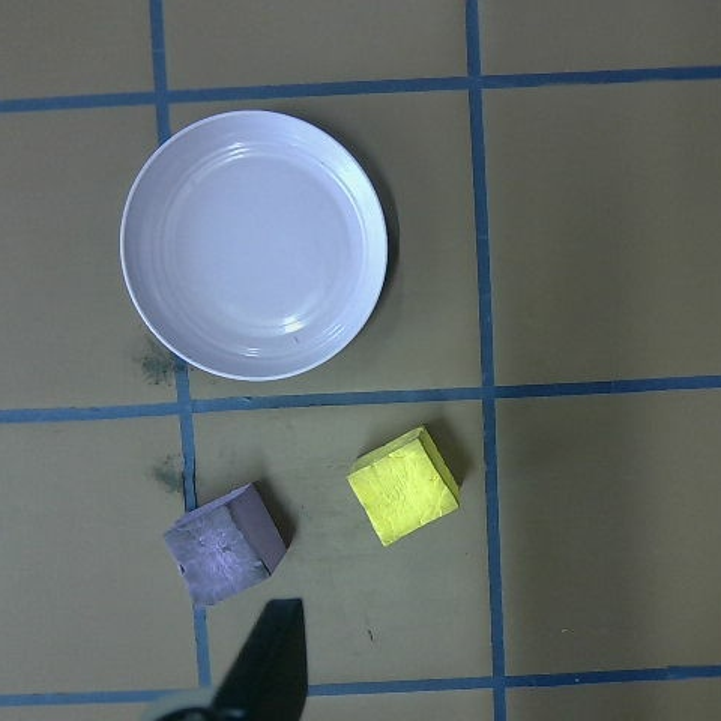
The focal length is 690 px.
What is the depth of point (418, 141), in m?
0.535
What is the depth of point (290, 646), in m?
0.133
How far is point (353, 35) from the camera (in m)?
0.529
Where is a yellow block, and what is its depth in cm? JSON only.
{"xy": [404, 484], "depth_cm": 49.5}
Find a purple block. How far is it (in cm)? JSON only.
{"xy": [224, 543], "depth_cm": 49.8}
